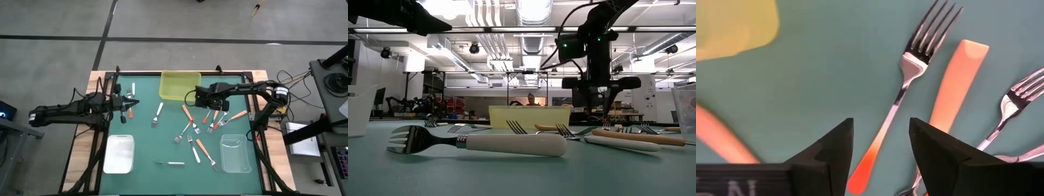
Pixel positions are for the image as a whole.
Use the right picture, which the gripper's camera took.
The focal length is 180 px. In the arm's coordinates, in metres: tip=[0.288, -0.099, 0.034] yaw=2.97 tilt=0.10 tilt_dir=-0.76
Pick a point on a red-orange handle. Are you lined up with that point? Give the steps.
Red-orange handle: at (883, 135)
Where the gripper would land: (885, 104)
Error right in the image ≈ -0.001 m
Error up in the image ≈ -0.028 m
Image right, in the arm's axes = (cos(yaw), sin(yaw)) = (cos(2.97), sin(2.97)) = (-0.985, 0.171)
Image up, in the arm's axes = (-sin(yaw), cos(yaw)) = (-0.171, -0.985)
Move = error right × image right + error up × image up = -0.001 × (-0.985, 0.171) + (-0.028) × (-0.171, -0.985) = (0.006, 0.027) m
New position = tip + move = (0.288, -0.099) + (0.006, 0.027) = (0.294, -0.072) m
Distance to move = √(0.006² + 0.027²) = 0.028 m
Lined up (within 0.02 m)? 0.028 ≥ 0.02, so no
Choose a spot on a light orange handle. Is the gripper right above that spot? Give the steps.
Light orange handle: at (957, 82)
Where the gripper would land: (885, 104)
Error right in the image ≈ 0.052 m
Error up in the image ≈ 0.021 m
Image right, in the arm's axes = (cos(yaw), sin(yaw)) = (cos(2.97), sin(2.97)) = (-0.985, 0.171)
Image up, in the arm's axes = (-sin(yaw), cos(yaw)) = (-0.171, -0.985)
Move = error right × image right + error up × image up = 0.052 × (-0.985, 0.171) + 0.021 × (-0.171, -0.985) = (-0.055, -0.012) m
New position = tip + move = (0.288, -0.099) + (-0.055, -0.012) = (0.233, -0.111) m
Distance to move = √((-0.055)² + (-0.012)²) = 0.056 m
Lined up (within 0.02 m)? 0.056 ≥ 0.02, so no
